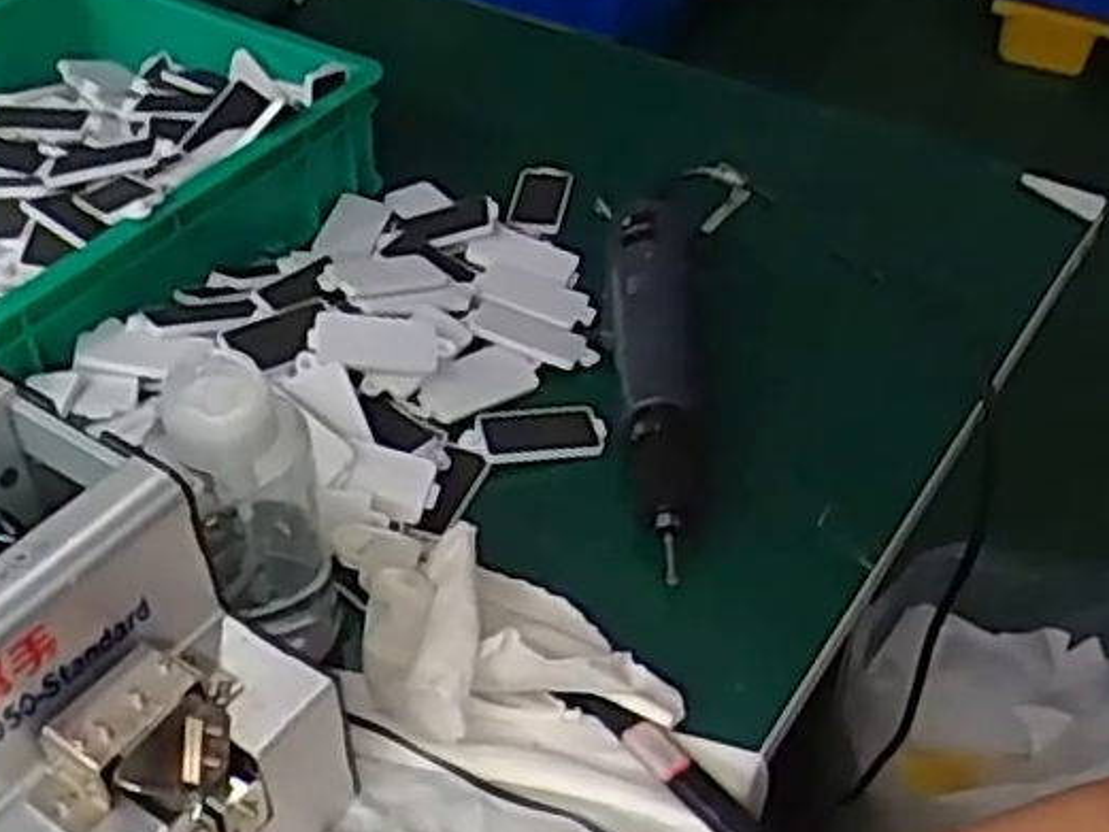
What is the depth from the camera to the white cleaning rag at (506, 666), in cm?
52.7
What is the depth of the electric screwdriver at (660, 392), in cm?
65.2
